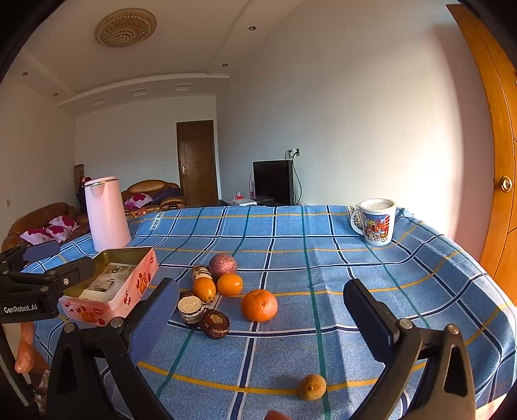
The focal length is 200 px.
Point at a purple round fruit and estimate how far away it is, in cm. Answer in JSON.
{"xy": [222, 266], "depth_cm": 31.2}
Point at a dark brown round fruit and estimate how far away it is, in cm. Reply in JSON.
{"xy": [215, 324], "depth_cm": 20.5}
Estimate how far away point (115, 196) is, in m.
0.467
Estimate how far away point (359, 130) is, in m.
1.152
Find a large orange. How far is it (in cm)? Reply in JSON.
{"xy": [259, 305], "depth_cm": 22.7}
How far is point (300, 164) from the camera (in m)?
1.829
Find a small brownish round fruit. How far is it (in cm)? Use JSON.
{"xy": [312, 387], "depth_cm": 12.2}
